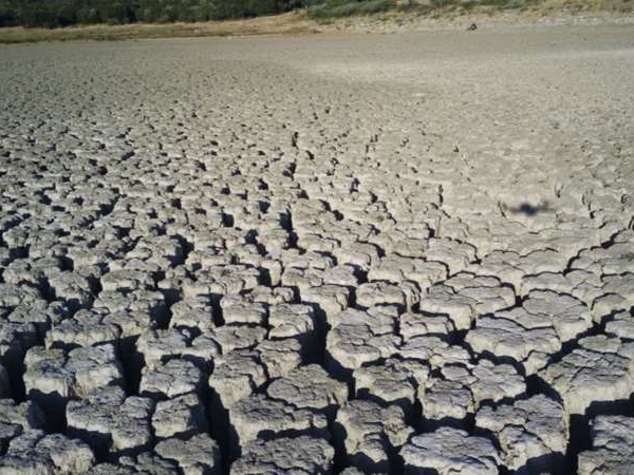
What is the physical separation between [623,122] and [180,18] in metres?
29.9

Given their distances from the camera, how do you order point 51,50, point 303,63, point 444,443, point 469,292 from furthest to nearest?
point 51,50
point 303,63
point 469,292
point 444,443

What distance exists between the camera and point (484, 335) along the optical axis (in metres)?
2.05

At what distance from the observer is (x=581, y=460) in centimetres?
152

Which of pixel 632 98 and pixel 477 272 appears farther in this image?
pixel 632 98

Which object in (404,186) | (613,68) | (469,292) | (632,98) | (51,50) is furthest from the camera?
(51,50)

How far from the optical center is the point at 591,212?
10.7ft

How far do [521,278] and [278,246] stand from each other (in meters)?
1.18

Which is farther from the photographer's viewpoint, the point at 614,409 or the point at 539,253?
the point at 539,253

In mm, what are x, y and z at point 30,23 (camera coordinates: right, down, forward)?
(-15481, -11545, 31420)

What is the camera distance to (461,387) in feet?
5.87

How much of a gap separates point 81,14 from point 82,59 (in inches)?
766

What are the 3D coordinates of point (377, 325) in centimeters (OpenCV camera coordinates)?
(23, 33, 217)

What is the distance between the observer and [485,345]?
2.01 metres

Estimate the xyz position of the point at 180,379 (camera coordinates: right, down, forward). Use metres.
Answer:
(-0.44, 0.46, 1.87)

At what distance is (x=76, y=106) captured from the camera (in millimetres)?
8008

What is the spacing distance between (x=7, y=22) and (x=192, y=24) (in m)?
11.3

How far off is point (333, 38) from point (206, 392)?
2080 centimetres

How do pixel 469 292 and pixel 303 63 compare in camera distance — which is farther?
pixel 303 63

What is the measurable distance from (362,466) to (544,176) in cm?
306

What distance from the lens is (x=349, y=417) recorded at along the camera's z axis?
167 cm

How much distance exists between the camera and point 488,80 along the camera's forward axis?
9215 millimetres

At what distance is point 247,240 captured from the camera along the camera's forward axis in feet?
10.1
